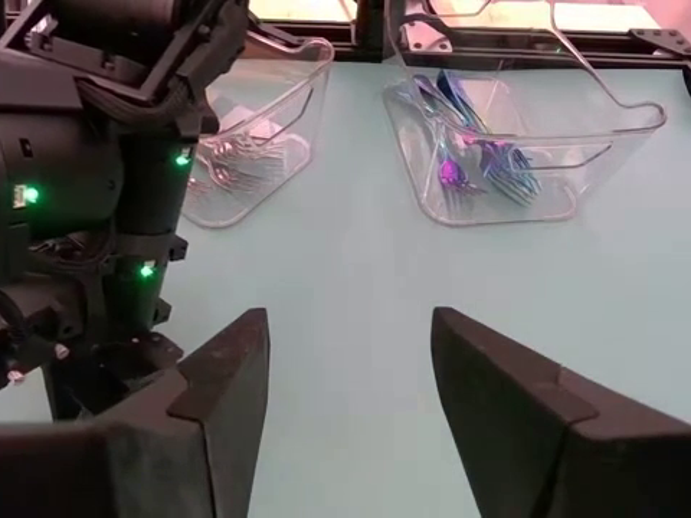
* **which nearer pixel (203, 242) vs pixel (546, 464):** pixel (546, 464)
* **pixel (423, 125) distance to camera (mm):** 503
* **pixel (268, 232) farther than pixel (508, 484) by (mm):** 323
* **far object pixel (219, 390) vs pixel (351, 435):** pixel (351, 435)
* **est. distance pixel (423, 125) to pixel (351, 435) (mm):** 331
